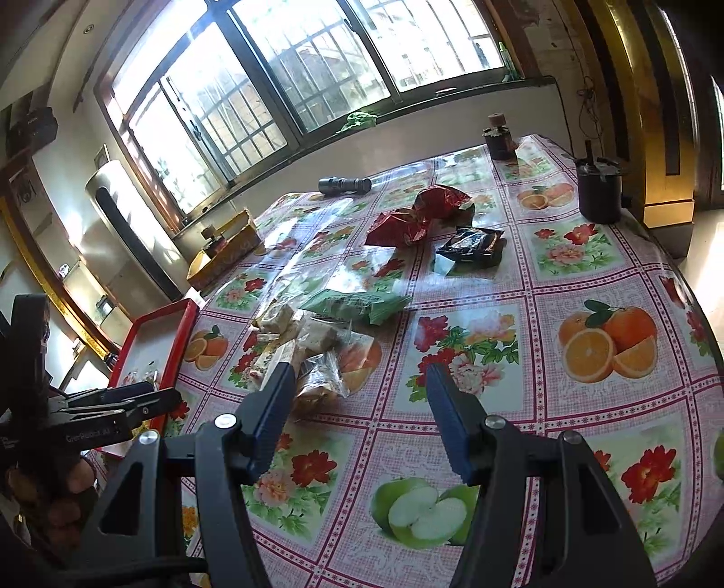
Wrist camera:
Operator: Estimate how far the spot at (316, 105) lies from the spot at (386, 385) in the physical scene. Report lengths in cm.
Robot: Close to 162.7 centimetres.
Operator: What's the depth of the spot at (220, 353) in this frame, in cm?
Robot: Estimated at 36.6 centimetres.
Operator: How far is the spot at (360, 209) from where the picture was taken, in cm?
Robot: It's about 54.6 centimetres away.
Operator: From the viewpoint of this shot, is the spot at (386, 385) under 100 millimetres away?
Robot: no
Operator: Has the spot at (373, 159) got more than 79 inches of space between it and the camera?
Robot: no
